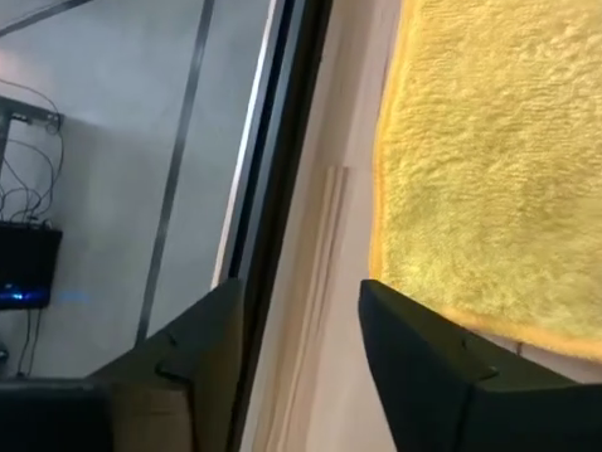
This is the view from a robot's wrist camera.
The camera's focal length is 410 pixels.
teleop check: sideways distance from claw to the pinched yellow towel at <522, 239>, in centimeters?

Right by 7.3 centimeters.

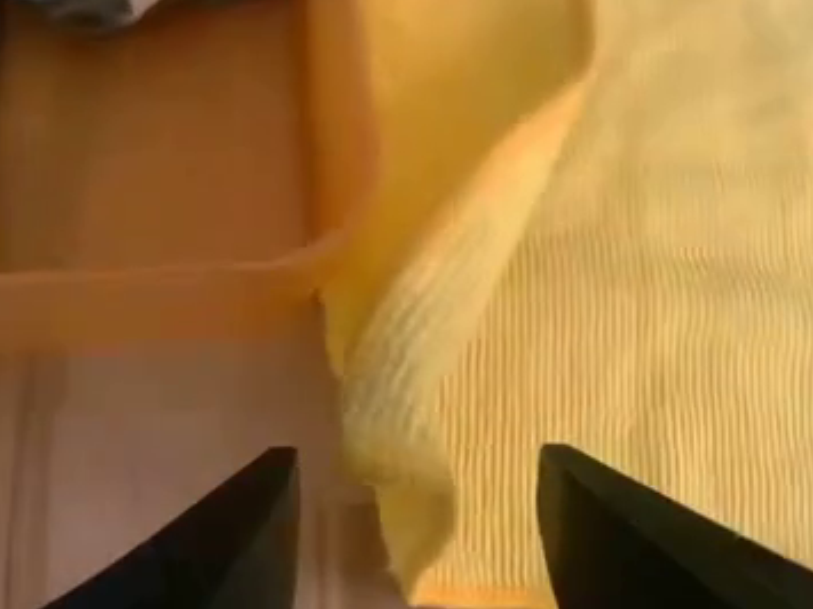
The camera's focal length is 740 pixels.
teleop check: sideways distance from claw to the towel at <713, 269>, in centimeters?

Right by 8.2 centimeters.

